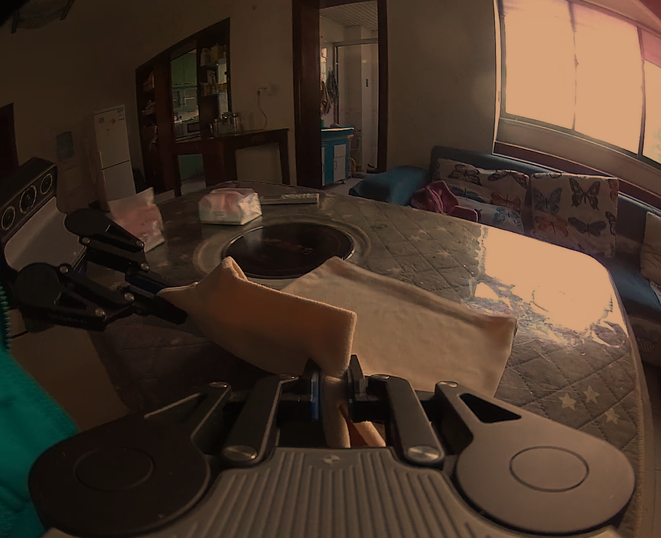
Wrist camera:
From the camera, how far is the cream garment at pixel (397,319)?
about 14.0 in
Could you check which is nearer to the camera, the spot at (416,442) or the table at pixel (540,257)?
the spot at (416,442)
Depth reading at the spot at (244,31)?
about 81.1 in
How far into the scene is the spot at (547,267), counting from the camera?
about 18.9 in
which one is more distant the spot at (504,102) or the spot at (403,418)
the spot at (504,102)
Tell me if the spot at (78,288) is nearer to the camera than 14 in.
yes
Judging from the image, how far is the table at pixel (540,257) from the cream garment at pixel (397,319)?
about 15.1 in
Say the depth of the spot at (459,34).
about 57.4 in
